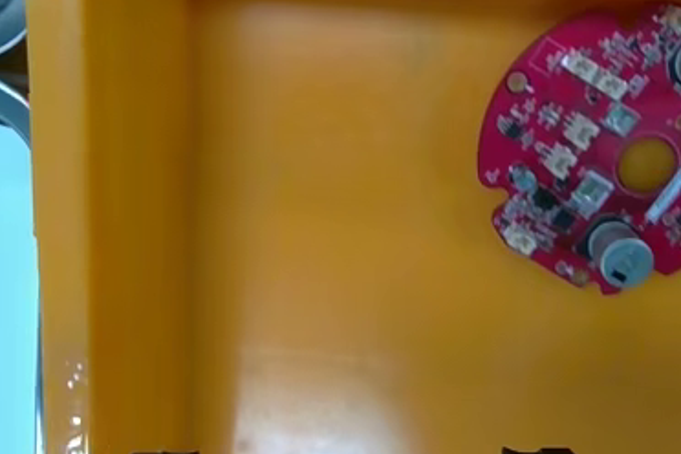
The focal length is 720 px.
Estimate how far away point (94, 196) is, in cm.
19.6
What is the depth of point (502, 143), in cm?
22.3
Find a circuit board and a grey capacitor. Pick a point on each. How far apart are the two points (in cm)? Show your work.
Circuit board: pixel (557, 134), depth: about 22.2 cm
Grey capacitor: pixel (619, 255), depth: about 21.6 cm
Gap in the image plane: about 4.0 cm
Depth gap = 22.2 - 21.6 = 0.6 cm
Straight-line distance = sqrt(gap in the image plane^2 + depth gap^2) = sqrt(4.0^2 + 0.6^2) = 4.0 cm
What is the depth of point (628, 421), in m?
0.250
